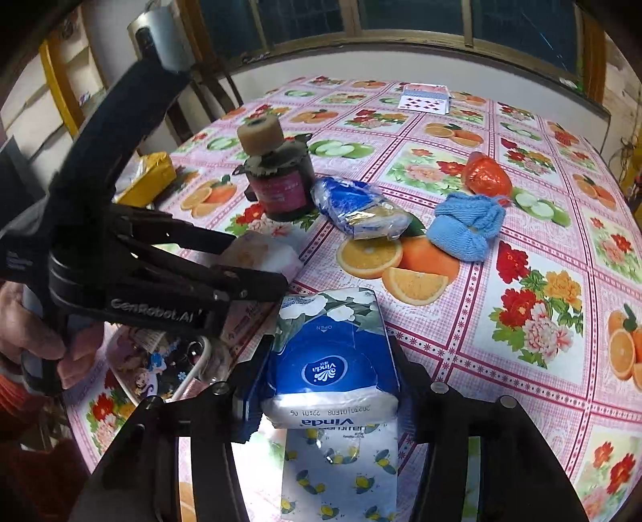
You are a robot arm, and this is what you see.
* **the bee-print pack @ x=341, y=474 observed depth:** 8 centimetres
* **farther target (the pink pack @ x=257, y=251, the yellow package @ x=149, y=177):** the yellow package
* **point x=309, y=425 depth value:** 9 centimetres
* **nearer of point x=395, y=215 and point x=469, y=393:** point x=469, y=393
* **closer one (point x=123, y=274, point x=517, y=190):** point x=123, y=274
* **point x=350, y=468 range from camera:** 8 centimetres
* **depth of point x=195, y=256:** 21 centimetres
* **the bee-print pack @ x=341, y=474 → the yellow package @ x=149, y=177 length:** 40 centimetres
